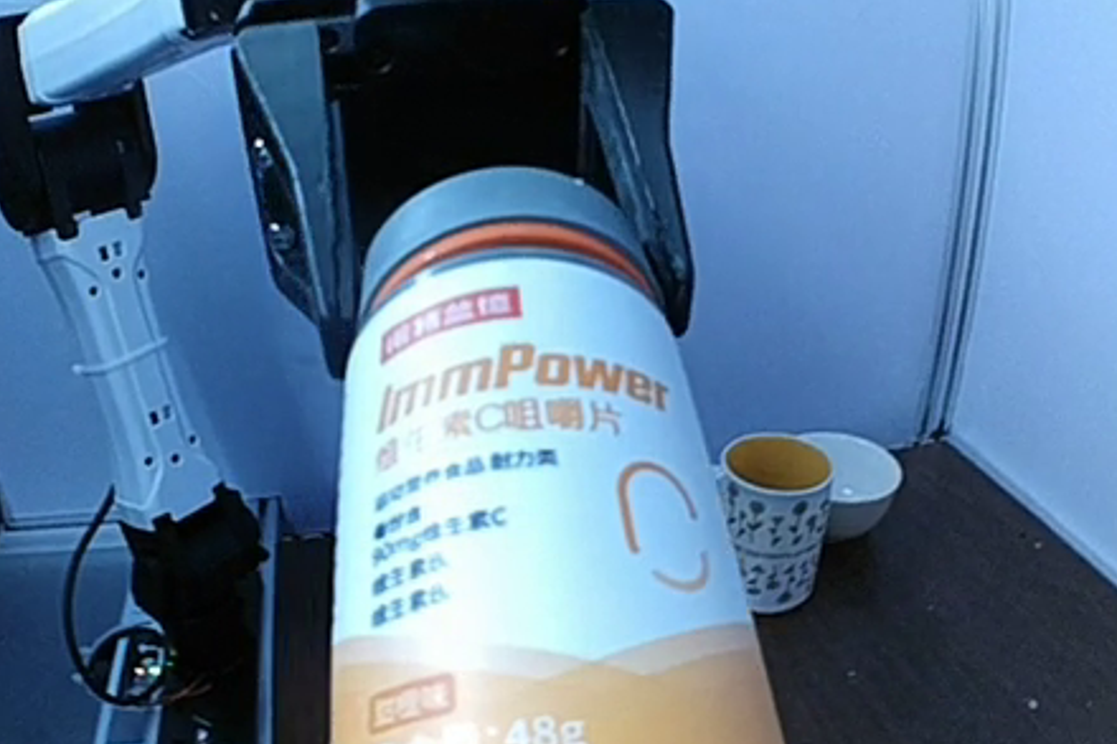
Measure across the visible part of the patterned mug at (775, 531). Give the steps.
Physical size ~ 13.8 cm
Endpoints: (775, 435), (775, 610)
Size in the image = 610 - 435 = 175 px
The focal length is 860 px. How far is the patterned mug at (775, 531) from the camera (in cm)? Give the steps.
Distance from the camera = focal length * physical size / size in the image = 860 * 13.8 / 175 = 67.8 cm
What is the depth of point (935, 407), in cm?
93.0
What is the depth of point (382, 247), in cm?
13.5
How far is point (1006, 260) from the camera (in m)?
0.811
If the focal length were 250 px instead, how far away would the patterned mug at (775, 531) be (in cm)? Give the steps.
Distance from the camera = focal length * physical size / size in the image = 250 * 13.8 / 175 = 19.7 cm
